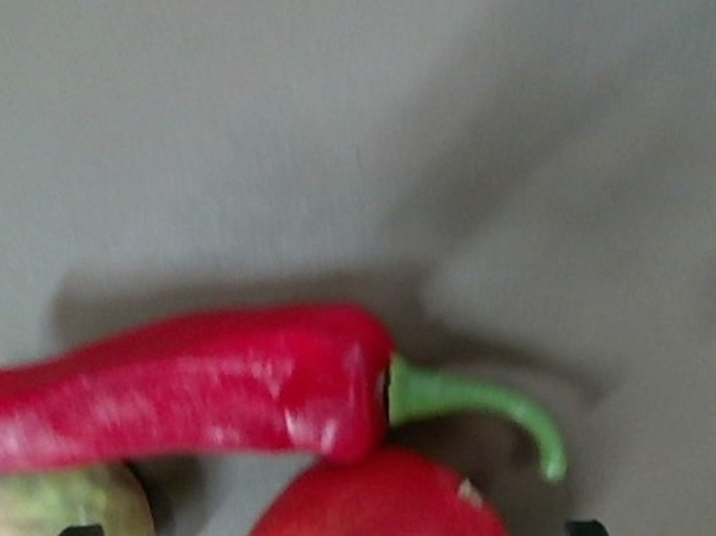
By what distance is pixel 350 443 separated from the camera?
0.197 meters

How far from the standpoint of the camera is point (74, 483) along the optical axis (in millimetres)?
219

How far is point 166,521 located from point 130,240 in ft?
0.318

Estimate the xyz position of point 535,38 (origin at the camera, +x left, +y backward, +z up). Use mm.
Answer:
(-43, -186, 56)

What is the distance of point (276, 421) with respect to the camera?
197 millimetres

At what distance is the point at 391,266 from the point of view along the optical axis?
21.5cm

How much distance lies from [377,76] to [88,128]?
0.086 metres

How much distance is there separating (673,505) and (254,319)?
13.1 centimetres

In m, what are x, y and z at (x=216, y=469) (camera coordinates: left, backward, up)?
(0.045, -0.249, -0.064)

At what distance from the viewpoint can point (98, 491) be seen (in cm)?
22.3

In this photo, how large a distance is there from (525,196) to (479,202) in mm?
12

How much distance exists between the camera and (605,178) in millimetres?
193

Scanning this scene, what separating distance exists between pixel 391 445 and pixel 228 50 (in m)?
0.123

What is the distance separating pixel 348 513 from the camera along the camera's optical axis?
0.610 ft

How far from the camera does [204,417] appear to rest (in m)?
0.201

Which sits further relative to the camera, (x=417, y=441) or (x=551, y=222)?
(x=417, y=441)

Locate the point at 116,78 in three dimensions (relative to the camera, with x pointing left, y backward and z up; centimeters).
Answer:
(6.7, -21.5, 5.3)

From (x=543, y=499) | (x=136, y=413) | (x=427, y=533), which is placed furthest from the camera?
(x=543, y=499)

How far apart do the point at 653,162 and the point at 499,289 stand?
0.052 metres

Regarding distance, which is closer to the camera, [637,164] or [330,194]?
[637,164]

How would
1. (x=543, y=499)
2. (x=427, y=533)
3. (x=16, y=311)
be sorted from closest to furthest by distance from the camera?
(x=427, y=533), (x=543, y=499), (x=16, y=311)

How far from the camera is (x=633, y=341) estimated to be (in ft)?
0.676

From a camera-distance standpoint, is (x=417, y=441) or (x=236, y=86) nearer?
(x=236, y=86)
